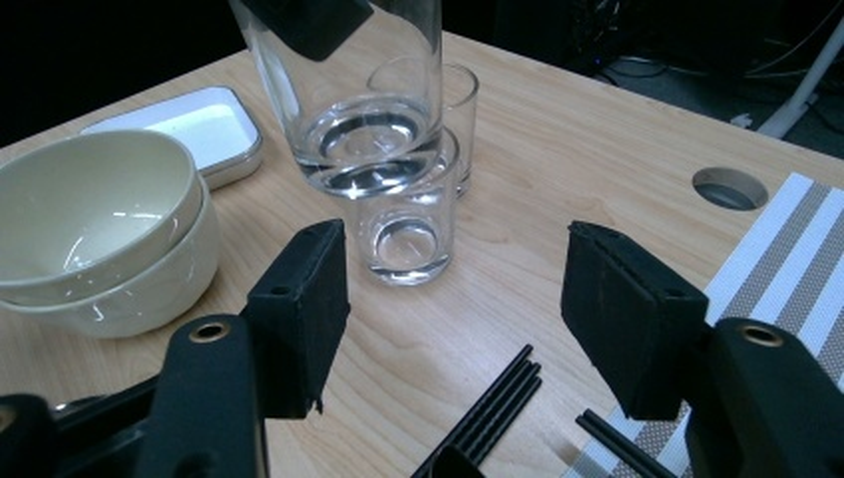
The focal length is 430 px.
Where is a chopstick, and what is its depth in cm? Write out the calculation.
Location: (476, 433)
Edges: (471, 410), (501, 436)
Size in pixels = sqrt((501 - 471)^2 + (436 - 410)^2) = 40 px
Actual size ≈ 1.9 cm
Depth = focal length * actual size / size in pixels = 430 * 1.9 / 40 = 20.4 cm
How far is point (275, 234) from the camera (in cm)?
32.3
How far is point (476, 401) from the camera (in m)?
0.223
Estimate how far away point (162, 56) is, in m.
0.705
